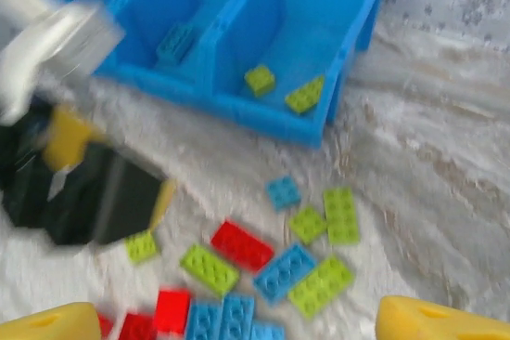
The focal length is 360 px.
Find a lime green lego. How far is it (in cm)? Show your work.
Position in the image: (204, 266)
Endpoints: (187, 251), (233, 286)
Apparent size = sqrt((233 - 187)^2 + (286 - 251)^2) = 58 px
Physical size ≈ 6.4 cm
Distance from the camera = focal length * physical size / apparent size = 360 * 6.4 / 58 = 39.7 cm
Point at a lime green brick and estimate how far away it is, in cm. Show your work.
Position in the image: (339, 205)
Endpoints: (337, 188), (345, 244)
Apparent size = sqrt((345 - 337)^2 + (244 - 188)^2) = 57 px
Physical size ≈ 6.5 cm
Distance from the camera = focal length * physical size / apparent size = 360 * 6.5 / 57 = 41.1 cm
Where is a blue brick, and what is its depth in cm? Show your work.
Position in the image: (290, 267)
Endpoints: (261, 294), (306, 250)
Apparent size = sqrt((306 - 261)^2 + (294 - 250)^2) = 63 px
Physical size ≈ 6.4 cm
Distance from the camera = focal length * physical size / apparent size = 360 * 6.4 / 63 = 36.6 cm
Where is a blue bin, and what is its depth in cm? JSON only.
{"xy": [297, 15], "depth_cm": 54.9}
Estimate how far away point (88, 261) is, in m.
0.426
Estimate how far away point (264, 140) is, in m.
0.472
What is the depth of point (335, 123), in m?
0.470
